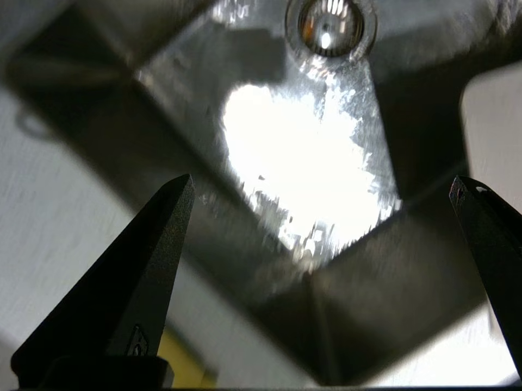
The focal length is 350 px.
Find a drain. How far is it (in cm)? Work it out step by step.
Location: (331, 19)
Edges: (298, 28), (363, 28)
Apparent size = 363 - 298 = 65 px
Physical size ≈ 8.2 cm
Distance = focal length × physical size / apparent size = 350 × 8.2 / 65 = 44.2 cm
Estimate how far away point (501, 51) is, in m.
0.47
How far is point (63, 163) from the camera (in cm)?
24.9
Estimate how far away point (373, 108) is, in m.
0.48
